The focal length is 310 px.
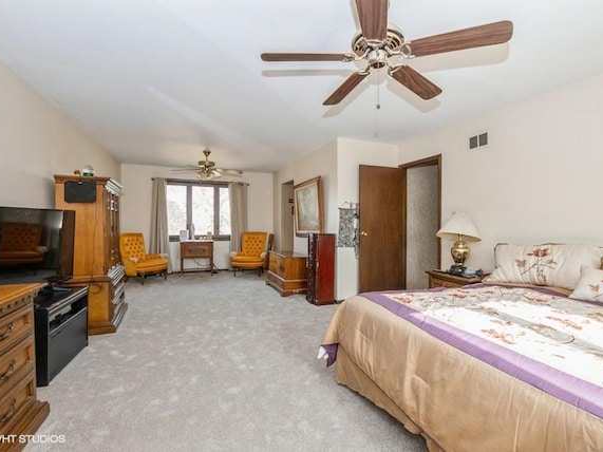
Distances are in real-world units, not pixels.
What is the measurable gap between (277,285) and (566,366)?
4.40m

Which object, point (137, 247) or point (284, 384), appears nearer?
point (284, 384)

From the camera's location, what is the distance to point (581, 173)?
2511 mm

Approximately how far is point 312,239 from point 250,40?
278 cm

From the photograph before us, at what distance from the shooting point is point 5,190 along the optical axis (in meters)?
2.59

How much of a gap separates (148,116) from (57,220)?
1.59 m

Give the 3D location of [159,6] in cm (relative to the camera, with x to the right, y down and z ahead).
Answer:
(-81, -126, 178)

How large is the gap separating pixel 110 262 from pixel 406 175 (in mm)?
4133

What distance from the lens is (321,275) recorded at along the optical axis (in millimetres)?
4312

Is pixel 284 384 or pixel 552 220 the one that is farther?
pixel 552 220

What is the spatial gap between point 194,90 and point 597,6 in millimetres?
2953

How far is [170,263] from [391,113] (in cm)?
566

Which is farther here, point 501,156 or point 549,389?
point 501,156

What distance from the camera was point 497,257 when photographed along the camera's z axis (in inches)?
110

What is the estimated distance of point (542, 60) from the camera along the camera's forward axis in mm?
2238

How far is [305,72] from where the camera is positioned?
2.44m

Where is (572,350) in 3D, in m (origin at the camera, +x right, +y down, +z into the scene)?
(1.05, 0.48, 1.13)

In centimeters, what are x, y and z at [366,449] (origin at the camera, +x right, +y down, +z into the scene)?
(33, 113, 153)

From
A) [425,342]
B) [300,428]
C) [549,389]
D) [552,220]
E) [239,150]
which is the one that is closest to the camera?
[549,389]

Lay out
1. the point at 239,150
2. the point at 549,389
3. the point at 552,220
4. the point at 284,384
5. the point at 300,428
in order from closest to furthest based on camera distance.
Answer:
1. the point at 549,389
2. the point at 300,428
3. the point at 284,384
4. the point at 552,220
5. the point at 239,150

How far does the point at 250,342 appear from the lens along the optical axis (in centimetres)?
294

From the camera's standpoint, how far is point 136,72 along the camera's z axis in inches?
101

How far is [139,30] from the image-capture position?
201 cm
